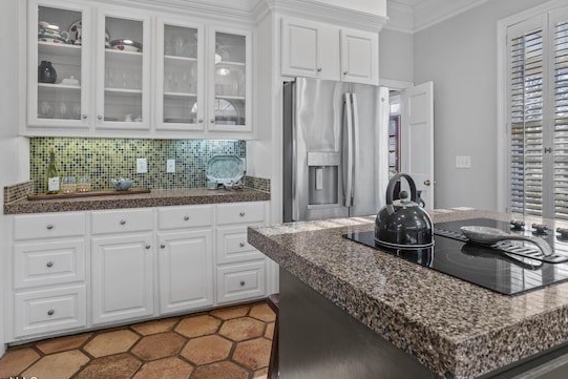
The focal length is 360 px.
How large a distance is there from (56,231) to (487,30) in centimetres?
402

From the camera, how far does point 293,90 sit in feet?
9.10

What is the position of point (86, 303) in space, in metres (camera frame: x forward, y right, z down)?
(2.42, -1.31, 0.76)

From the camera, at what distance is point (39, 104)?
2489 mm

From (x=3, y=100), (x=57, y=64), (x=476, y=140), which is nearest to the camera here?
(x=3, y=100)

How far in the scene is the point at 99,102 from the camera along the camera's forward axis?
2.64 meters

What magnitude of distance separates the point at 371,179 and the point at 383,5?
5.22 feet

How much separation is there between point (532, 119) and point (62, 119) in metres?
3.76

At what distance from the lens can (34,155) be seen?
9.01ft

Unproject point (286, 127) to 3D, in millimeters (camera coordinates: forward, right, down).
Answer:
(2888, 16, -496)

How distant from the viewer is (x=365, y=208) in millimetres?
3051

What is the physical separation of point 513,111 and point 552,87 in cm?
36

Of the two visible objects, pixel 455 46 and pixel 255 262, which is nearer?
pixel 255 262

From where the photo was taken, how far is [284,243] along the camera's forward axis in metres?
1.16

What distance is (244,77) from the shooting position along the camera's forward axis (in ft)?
10.3

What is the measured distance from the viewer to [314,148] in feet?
9.33

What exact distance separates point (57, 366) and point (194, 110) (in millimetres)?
1944

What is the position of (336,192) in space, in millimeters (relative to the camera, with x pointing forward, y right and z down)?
(2965, 427, 23)

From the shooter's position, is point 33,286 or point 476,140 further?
point 476,140

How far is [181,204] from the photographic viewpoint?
104 inches

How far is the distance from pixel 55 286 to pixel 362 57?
296 cm

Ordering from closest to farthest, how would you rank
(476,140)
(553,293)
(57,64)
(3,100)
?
(553,293) → (3,100) → (57,64) → (476,140)

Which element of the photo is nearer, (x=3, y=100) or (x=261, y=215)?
(x=3, y=100)
